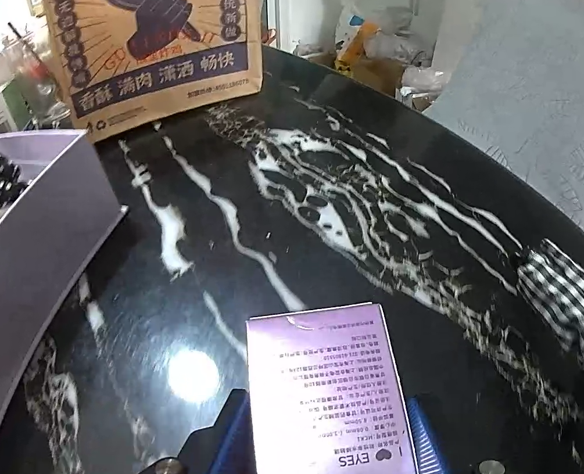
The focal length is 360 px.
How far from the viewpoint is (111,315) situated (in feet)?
0.487

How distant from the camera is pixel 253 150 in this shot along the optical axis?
0.226 m

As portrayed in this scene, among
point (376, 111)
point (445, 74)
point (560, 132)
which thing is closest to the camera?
point (376, 111)

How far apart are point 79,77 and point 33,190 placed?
13.2 centimetres

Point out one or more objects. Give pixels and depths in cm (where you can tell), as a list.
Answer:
- open lilac box [20, 286]: 12.8 cm
- brown paper bag [148, 13]
- purple box [334, 431]: 9.5 cm

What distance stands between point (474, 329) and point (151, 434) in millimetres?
140

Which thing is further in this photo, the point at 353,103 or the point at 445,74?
the point at 445,74

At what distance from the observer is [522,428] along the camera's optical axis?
0.339ft

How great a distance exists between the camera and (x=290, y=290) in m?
0.152

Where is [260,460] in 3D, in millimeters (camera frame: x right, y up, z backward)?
(-11, -66, -91)

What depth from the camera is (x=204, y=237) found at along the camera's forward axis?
0.176 metres

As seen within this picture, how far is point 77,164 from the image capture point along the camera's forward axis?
15.1 cm

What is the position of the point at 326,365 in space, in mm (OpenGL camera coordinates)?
(11, -42, -111)

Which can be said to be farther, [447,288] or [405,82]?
[405,82]

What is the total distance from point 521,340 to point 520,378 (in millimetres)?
19

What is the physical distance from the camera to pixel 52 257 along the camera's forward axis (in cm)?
14.6

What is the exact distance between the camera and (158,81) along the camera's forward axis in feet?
0.787

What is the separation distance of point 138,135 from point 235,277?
16.9cm
